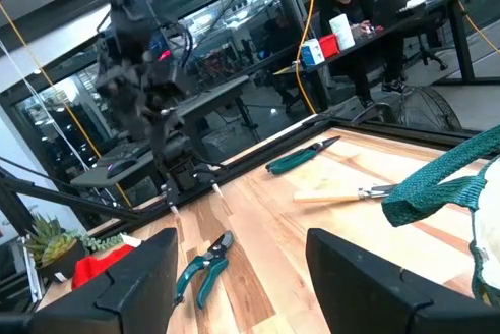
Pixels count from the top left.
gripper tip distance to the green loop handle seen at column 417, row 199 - 4 inches
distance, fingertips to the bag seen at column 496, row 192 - 4 inches
